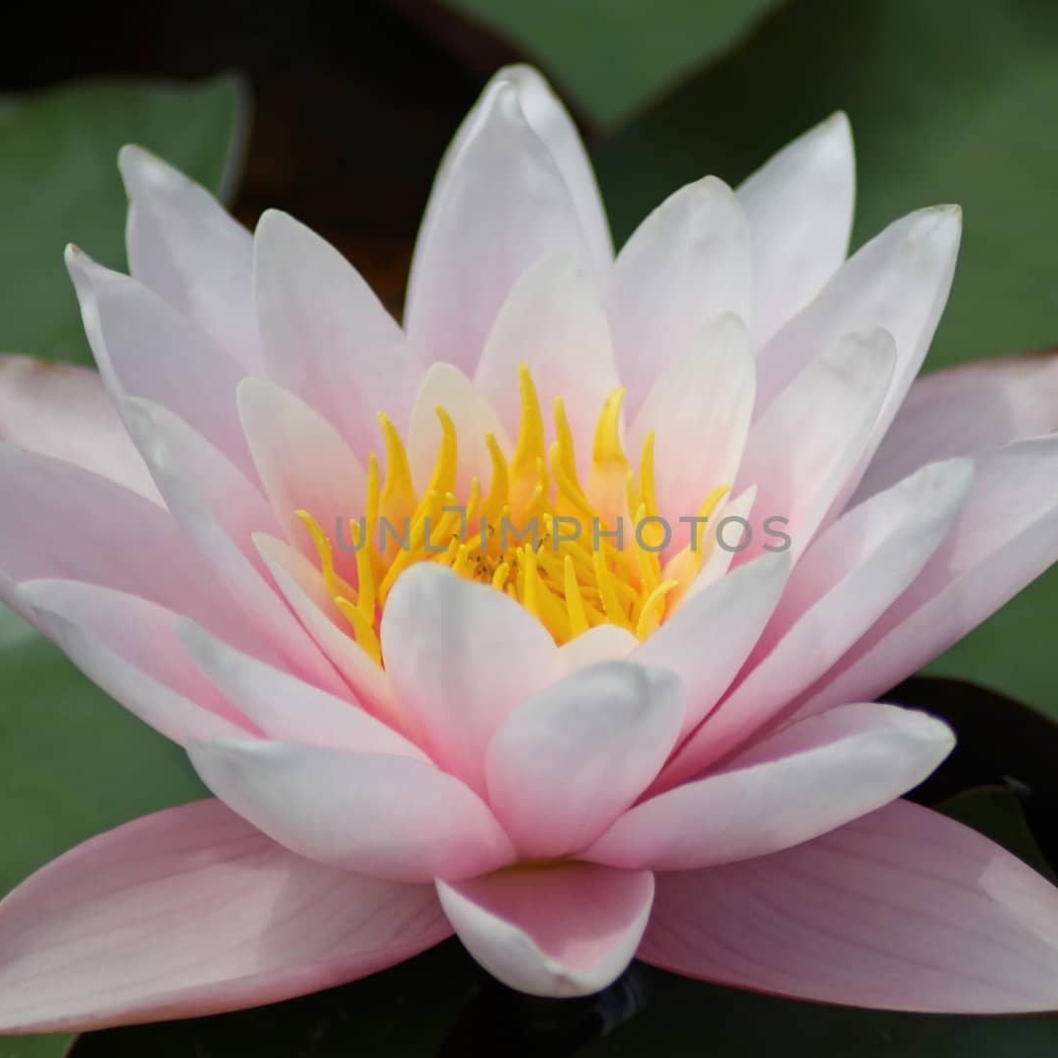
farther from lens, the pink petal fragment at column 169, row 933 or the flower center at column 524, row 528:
the flower center
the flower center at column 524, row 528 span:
3.9 cm
